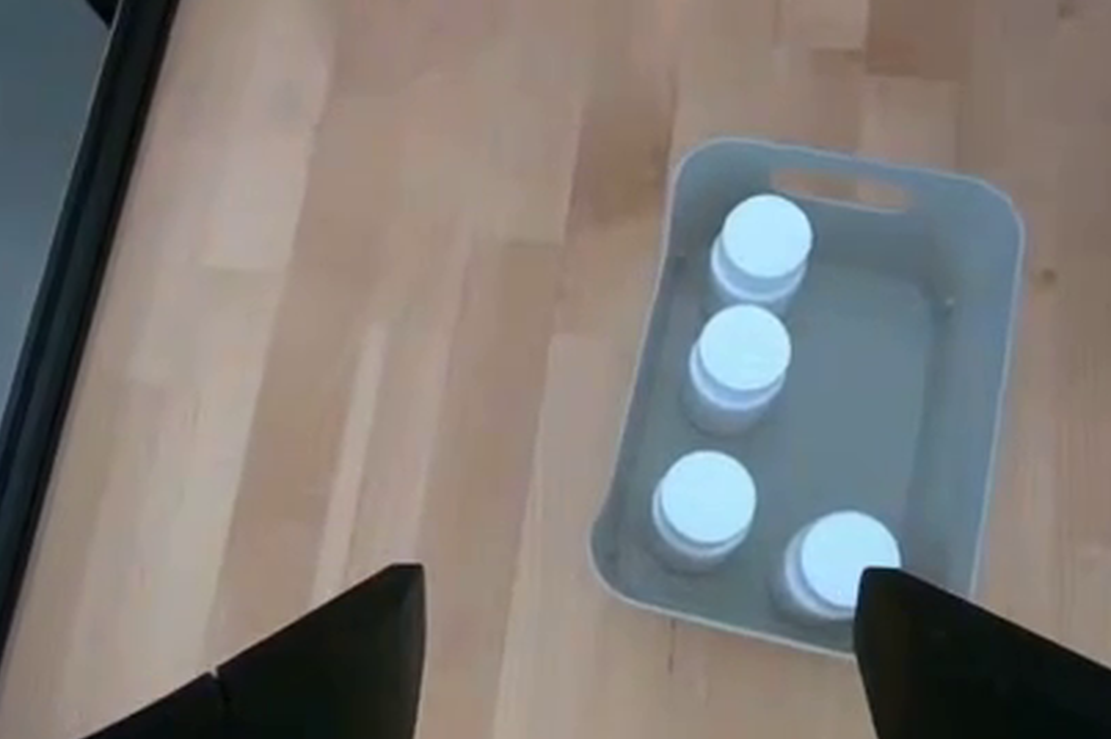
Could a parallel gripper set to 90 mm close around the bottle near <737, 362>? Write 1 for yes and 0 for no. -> 1
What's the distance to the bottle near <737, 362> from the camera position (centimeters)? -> 36.2
